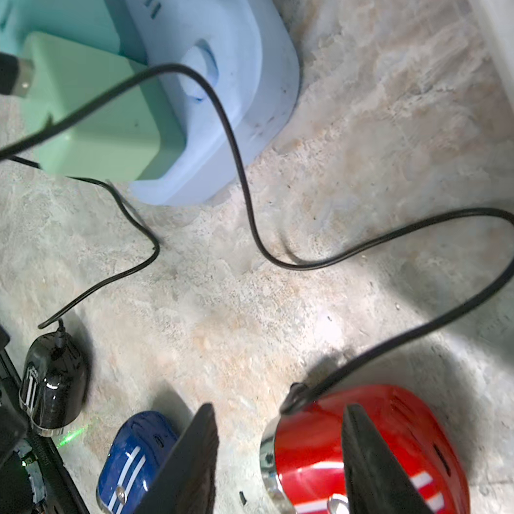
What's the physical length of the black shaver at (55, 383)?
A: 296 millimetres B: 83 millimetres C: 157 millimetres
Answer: B
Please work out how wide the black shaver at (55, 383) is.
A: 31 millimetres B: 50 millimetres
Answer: B
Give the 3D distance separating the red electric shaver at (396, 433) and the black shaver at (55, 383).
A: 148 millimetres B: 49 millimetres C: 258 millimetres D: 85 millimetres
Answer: C
